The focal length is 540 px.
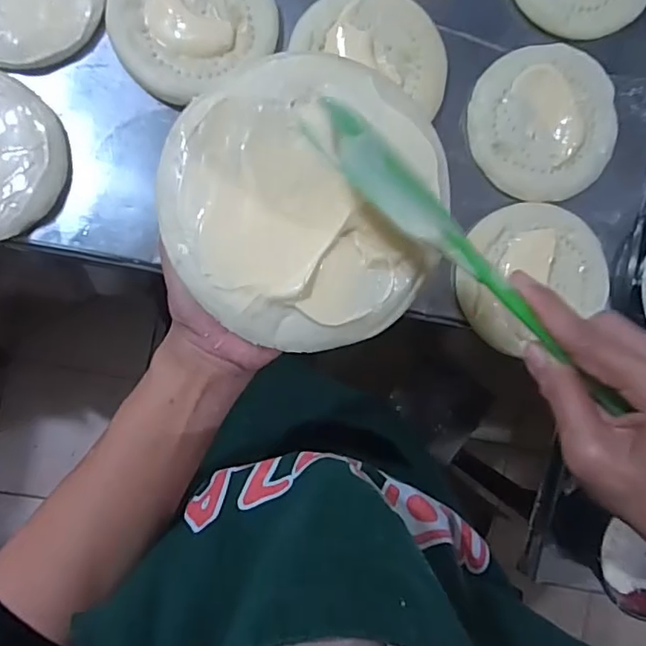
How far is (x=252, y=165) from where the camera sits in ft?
0.881

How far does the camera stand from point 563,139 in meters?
0.521

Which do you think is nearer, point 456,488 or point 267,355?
point 267,355

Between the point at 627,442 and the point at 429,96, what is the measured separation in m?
0.387

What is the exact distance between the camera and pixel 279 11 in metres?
0.504

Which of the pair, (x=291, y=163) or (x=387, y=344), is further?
(x=387, y=344)

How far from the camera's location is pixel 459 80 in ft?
1.727

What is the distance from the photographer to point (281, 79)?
10.59 inches

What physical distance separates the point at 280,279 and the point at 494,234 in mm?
326

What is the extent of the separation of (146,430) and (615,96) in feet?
1.758

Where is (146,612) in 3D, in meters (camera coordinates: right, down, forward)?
(-0.074, 0.121, 0.230)

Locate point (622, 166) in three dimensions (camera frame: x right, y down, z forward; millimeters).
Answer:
(304, -159, 548)

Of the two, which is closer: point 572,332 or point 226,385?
point 572,332

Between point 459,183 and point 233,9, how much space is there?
267mm

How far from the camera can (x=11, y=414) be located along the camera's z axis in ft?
4.074

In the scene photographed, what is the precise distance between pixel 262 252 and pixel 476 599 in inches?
8.50

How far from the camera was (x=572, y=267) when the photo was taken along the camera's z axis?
534 millimetres

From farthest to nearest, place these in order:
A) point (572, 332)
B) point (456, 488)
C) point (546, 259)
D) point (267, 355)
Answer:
point (456, 488) > point (546, 259) > point (267, 355) > point (572, 332)

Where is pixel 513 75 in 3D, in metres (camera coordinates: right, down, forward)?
(0.182, -0.237, 0.516)

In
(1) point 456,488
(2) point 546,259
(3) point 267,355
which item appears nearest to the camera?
(3) point 267,355

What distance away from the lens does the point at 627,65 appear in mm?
544

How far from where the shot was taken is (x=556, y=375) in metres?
0.270

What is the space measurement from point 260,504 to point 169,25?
1.405ft
